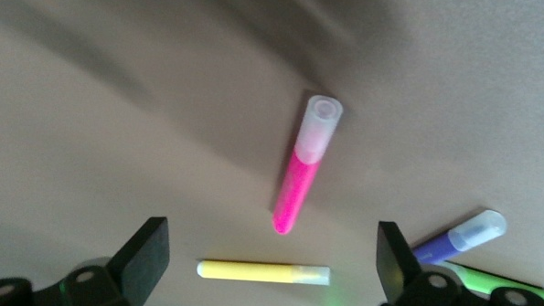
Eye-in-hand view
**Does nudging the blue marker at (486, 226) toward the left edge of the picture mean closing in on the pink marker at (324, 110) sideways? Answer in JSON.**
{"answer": "yes"}

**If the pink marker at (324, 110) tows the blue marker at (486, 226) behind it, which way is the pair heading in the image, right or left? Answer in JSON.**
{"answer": "left"}

